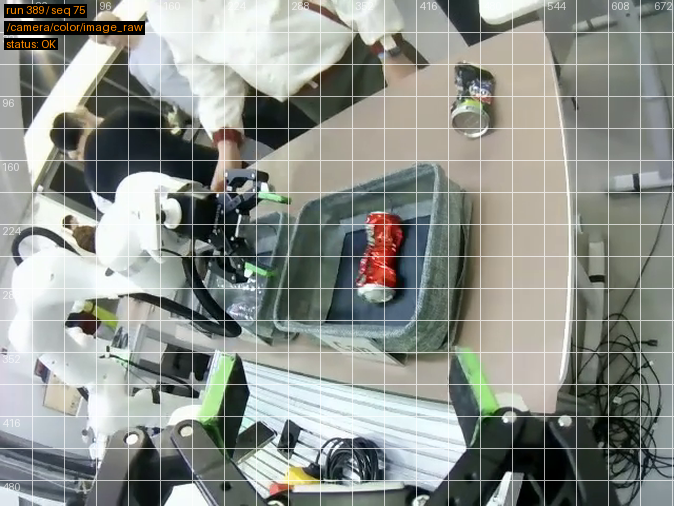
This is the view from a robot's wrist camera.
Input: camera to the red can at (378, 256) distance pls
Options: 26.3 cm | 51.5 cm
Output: 51.5 cm
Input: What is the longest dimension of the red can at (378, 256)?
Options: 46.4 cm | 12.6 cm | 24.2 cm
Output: 12.6 cm
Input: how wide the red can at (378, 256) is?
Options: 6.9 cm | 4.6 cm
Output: 4.6 cm
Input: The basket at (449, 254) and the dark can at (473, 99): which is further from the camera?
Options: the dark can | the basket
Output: the dark can
